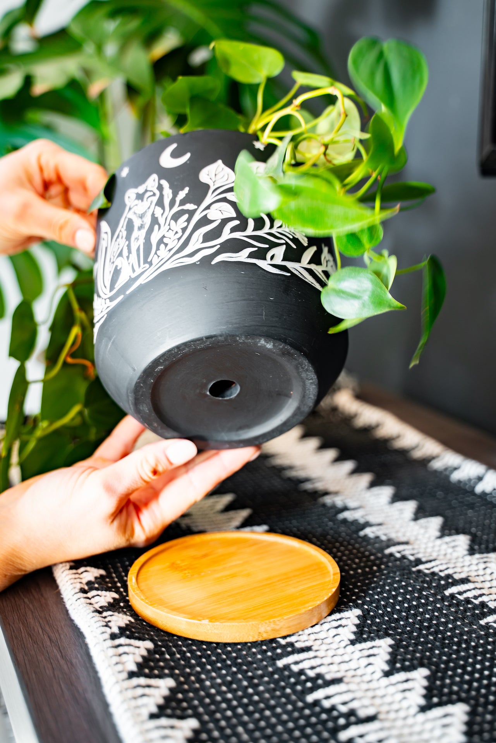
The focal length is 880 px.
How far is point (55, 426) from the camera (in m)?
0.68
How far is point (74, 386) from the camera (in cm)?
69.5
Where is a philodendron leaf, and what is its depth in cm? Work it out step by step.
Position in the image: (321, 208)
Edge pixels: (280, 193), (387, 218)
Size in pixels = √((387 - 280)² + (218 - 193)²) = 110 px
True size ≈ 5.5 cm
Depth = focal length × true size / size in pixels = 880 × 5.5 / 110 = 44.0 cm
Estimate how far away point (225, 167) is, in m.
0.52
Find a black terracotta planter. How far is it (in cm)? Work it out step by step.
Position in the image: (208, 299)
Edge pixels: (155, 143), (255, 442)
Size in pixels = √((255 - 155)² + (442 - 143)²) = 315 px
True size ≈ 18.5 cm
Depth = focal length × true size / size in pixels = 880 × 18.5 / 315 = 51.7 cm
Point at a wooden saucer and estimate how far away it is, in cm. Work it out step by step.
Position in the image: (234, 586)
Edge pixels: (128, 586), (337, 585)
Size in pixels = √((337 - 128)² + (586 - 585)²) = 209 px
True size ≈ 12.9 cm
Depth = focal length × true size / size in pixels = 880 × 12.9 / 209 = 54.3 cm
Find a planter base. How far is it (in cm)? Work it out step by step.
Position in the image: (227, 390)
Edge pixels: (136, 398), (318, 384)
Size in pixels = √((318 - 136)² + (398 - 384)²) = 183 px
True size ≈ 11.2 cm
Depth = focal length × true size / size in pixels = 880 × 11.2 / 183 = 53.9 cm
